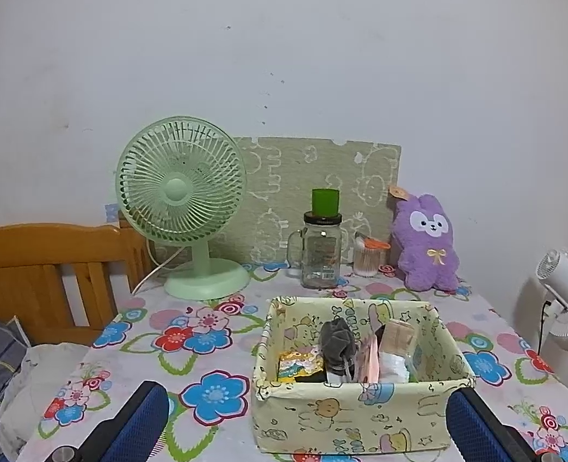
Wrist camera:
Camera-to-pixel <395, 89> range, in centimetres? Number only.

67.3

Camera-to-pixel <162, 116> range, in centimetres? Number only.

68.4

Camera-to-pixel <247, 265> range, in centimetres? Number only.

75.1

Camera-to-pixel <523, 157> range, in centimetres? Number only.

70.3

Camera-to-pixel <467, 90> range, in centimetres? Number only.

66.5

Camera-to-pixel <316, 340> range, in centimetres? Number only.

38.8

